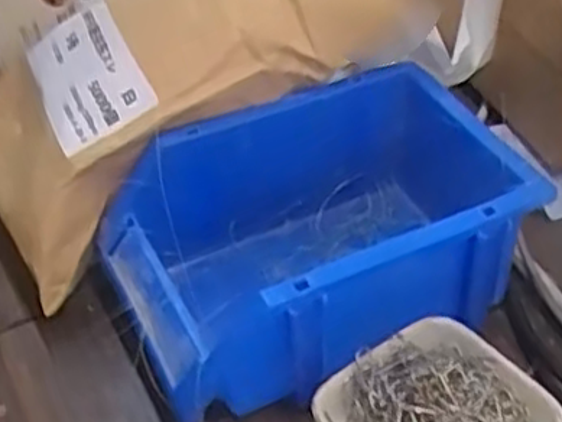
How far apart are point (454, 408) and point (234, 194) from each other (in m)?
0.157

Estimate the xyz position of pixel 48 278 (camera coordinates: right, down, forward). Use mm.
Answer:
(-110, 32, 418)

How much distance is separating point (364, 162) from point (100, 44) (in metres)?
0.148

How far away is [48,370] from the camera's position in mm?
414

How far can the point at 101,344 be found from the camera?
0.424m

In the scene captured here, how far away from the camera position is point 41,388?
0.404 m

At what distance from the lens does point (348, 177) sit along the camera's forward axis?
0.469 m

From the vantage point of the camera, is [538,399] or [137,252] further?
[137,252]

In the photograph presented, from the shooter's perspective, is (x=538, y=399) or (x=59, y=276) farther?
(x=59, y=276)

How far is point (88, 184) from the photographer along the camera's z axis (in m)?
0.415

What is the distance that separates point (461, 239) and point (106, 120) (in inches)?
6.94

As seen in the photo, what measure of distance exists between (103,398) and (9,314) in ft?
0.257

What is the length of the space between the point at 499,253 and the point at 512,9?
0.537ft

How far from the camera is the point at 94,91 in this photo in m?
0.417

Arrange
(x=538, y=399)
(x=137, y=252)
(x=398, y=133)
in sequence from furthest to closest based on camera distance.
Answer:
(x=398, y=133), (x=137, y=252), (x=538, y=399)

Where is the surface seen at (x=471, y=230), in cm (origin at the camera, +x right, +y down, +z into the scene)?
(7.9, 0.8, 36.1)

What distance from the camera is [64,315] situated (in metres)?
0.434

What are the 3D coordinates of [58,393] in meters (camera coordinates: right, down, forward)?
(-0.101, 0.083, 0.402)

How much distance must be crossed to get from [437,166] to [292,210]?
0.088 metres

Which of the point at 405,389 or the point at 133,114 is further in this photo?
the point at 133,114

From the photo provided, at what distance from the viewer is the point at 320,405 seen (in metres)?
0.354

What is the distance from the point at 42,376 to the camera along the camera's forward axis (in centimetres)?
40.9

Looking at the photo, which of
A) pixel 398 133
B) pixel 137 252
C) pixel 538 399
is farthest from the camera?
pixel 398 133
